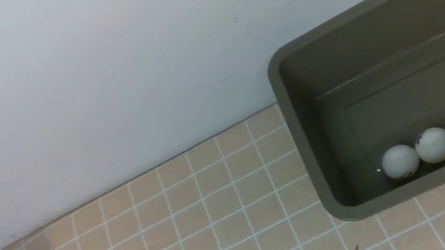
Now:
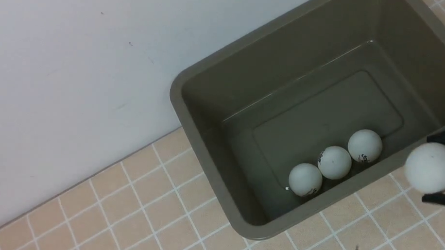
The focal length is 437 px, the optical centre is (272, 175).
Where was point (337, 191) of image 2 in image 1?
[435, 177]
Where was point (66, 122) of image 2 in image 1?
[168, 96]
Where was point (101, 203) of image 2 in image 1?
[195, 176]
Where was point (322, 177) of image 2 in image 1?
[420, 161]
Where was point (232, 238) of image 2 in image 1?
[320, 217]
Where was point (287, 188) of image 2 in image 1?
[379, 170]
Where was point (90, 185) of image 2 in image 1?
[186, 158]
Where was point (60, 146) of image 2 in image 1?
[161, 119]
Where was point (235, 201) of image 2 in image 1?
[327, 180]
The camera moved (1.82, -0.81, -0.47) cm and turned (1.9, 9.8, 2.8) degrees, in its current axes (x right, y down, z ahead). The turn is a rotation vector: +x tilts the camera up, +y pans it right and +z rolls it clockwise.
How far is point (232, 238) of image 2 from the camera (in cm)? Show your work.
In image 1: (320, 217)
Lens distortion: small
With the camera's turn undone = (320, 217) rotated by (-1.9, -9.8, -2.8) degrees = (247, 231)
Parallax in x = 247 - 232 = 15 px
Pixels from centre = 247 - 272 = -25 px
Depth = (focal length * move right - pixels from centre * move ahead) / parallax = (437 * 1.82 - (-25) * (-0.47)) / 15 = (795.34 - 11.75) / 15 = 783.59 / 15 = 52.2 cm
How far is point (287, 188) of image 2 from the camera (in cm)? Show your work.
In image 1: (379, 170)
Lens distortion: small
With the camera's turn undone = (379, 170) rotated by (-1.9, -9.8, -2.8) degrees = (302, 181)
Parallax in x = 302 - 287 = 15 px
Pixels from centre = 302 - 272 = 30 px
Depth = (focal length * move right - pixels from centre * move ahead) / parallax = (437 * 1.82 - 30 * (-0.47)) / 15 = (795.34 - (-14.1)) / 15 = 809.44 / 15 = 54.0 cm
